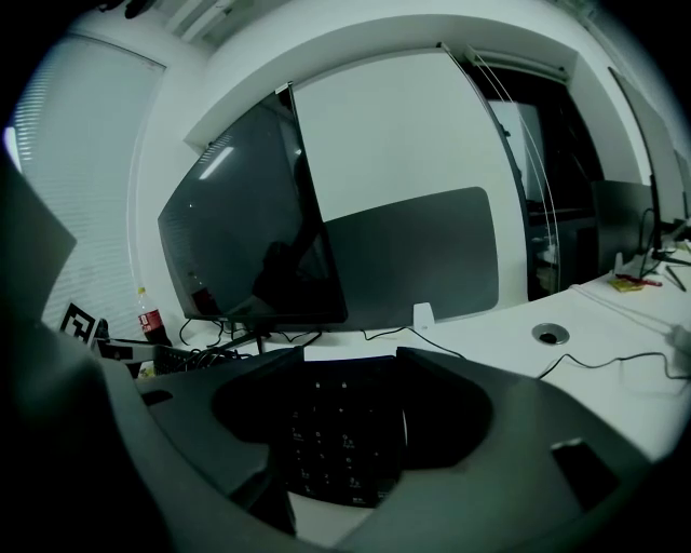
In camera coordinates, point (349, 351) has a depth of 11.8 inches.
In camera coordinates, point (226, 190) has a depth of 8.8 inches.
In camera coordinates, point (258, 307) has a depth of 10.6 inches.
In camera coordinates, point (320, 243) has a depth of 7.9 inches.
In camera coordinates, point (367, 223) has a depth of 11.6 inches.
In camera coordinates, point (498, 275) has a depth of 9.8 inches.
